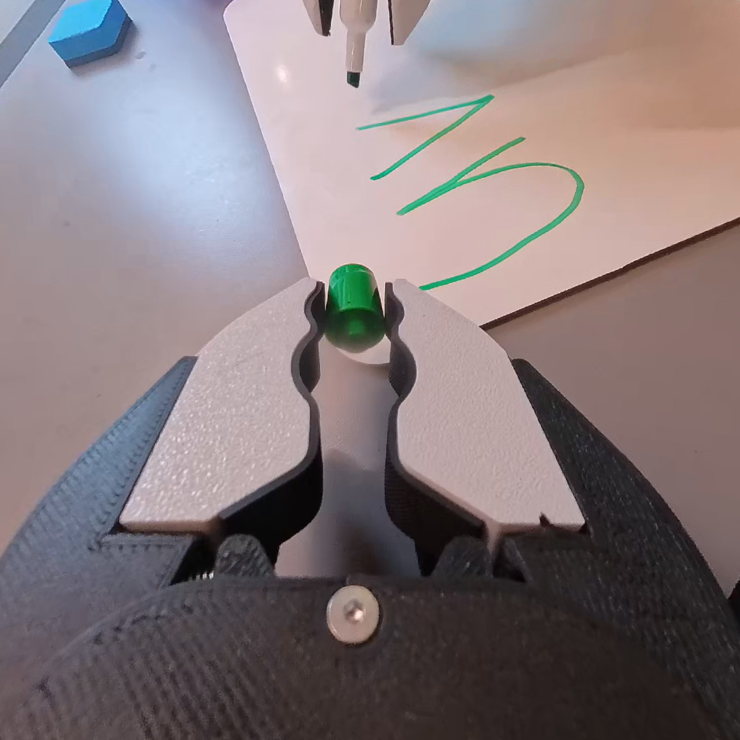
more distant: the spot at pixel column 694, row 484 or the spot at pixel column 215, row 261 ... spot at pixel column 215, row 261
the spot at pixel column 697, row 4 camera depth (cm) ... 19.2
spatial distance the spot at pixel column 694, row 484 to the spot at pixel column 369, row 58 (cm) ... 25.1
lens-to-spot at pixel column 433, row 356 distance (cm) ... 9.7
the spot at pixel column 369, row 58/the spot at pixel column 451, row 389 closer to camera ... spot at pixel column 451, row 389
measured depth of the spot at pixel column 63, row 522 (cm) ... 6.5
